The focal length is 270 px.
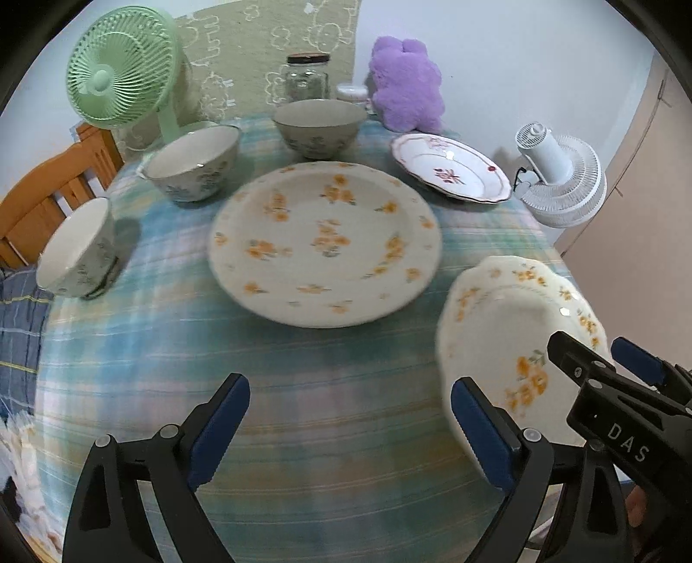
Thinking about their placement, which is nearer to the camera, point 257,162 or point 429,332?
point 429,332

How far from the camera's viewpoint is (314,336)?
203 millimetres

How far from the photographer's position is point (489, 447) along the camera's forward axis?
71mm

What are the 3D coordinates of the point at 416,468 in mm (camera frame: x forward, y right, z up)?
(156, 47, -117)

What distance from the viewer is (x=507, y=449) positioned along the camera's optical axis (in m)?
0.06

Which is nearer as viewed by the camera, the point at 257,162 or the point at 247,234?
the point at 247,234

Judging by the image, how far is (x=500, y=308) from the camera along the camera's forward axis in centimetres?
21.1

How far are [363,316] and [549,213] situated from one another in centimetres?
61.7

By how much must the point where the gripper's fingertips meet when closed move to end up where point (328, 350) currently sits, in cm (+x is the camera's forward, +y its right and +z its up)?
(6.7, -1.5, -0.1)

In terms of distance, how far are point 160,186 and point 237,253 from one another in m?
0.14

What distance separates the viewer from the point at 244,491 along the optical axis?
0.14m

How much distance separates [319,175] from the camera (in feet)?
0.87

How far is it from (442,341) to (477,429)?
3.55 inches

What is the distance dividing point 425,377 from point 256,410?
0.418 feet

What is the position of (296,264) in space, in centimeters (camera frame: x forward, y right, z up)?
(22.9, -4.7, 3.3)

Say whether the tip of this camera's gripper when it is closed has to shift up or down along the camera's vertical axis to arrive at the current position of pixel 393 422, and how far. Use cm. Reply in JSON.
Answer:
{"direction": "down", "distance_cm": 5.0}

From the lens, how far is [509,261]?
213 mm

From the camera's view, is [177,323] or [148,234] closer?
[177,323]

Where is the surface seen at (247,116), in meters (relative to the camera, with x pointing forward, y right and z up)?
(0.426, -0.213, 0.387)

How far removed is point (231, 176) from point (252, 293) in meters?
0.23

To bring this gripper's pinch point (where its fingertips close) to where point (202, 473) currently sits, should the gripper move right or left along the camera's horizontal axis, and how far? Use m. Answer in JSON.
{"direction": "left", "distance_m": 0.045}

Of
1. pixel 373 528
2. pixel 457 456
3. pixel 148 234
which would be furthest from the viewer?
pixel 148 234

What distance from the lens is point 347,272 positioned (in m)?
0.23

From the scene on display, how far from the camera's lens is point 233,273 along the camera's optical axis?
0.616ft

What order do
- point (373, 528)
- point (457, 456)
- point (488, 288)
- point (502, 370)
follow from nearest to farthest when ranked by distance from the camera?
1. point (373, 528)
2. point (457, 456)
3. point (502, 370)
4. point (488, 288)

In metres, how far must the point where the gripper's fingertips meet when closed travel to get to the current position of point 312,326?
0.05

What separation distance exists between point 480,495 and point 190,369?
245 mm
